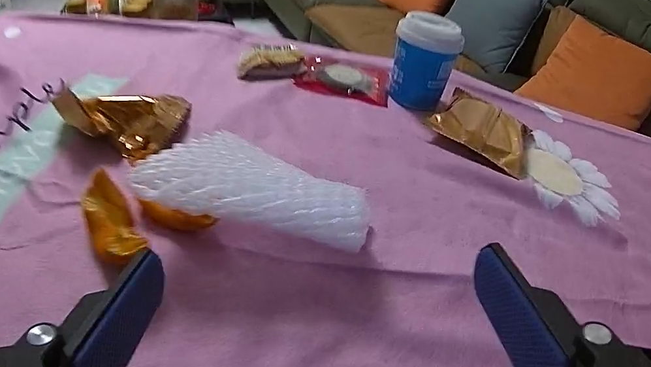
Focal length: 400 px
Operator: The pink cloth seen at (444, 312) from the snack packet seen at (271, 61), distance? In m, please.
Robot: 0.252 metres
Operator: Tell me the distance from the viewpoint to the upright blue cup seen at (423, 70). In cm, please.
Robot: 32.6 centimetres
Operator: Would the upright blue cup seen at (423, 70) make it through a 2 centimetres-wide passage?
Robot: No
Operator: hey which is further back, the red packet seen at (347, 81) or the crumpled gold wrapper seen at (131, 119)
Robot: The red packet
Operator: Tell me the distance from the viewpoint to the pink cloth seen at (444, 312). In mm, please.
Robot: 178 millimetres
